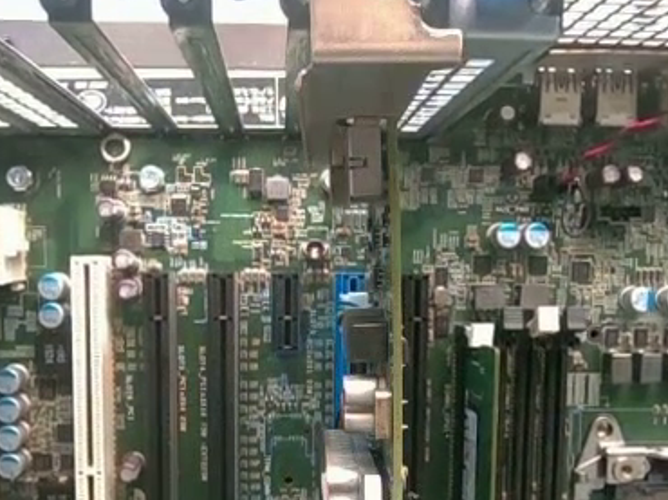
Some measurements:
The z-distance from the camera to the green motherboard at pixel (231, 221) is 23.2 centimetres.
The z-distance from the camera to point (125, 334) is 22.8 centimetres.
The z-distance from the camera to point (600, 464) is 23.7 centimetres.
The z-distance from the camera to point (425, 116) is 19.8 centimetres.
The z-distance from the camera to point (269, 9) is 12.6 centimetres.
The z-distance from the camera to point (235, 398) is 22.7 centimetres.
